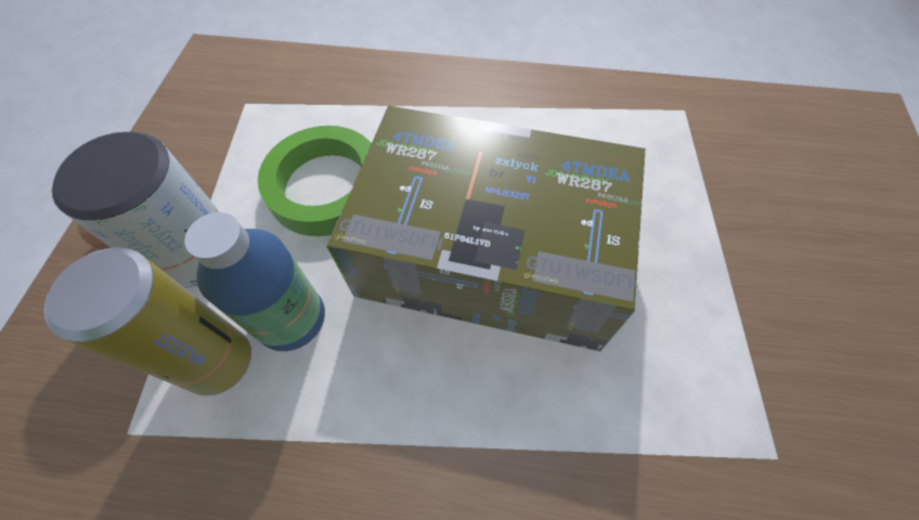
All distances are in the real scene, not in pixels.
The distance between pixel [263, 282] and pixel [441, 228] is 11.6 centimetres.
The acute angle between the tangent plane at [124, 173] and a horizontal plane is 0°.
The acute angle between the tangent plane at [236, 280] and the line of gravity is 31°.
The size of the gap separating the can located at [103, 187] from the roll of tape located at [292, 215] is 3.5 centimetres.
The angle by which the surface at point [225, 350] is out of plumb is 0°.
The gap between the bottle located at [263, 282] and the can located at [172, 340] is 0.6 centimetres.
